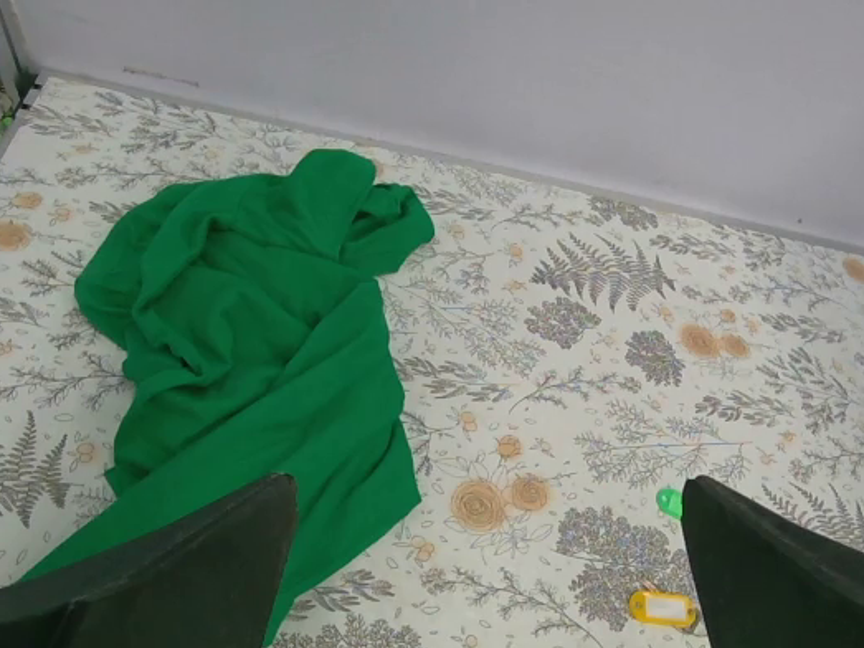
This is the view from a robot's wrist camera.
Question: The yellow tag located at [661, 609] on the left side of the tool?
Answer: no

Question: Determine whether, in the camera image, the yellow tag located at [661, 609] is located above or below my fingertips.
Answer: In the camera image, the yellow tag located at [661, 609] is below the fingertips.

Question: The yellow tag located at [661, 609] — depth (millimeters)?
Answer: That's 444 mm.

